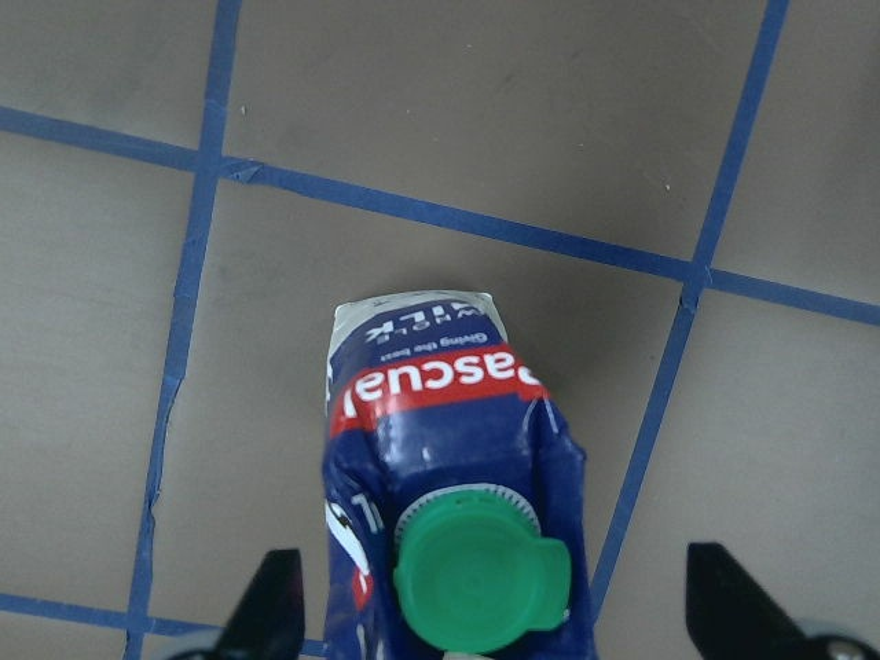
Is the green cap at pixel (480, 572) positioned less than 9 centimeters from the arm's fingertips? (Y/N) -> Y.
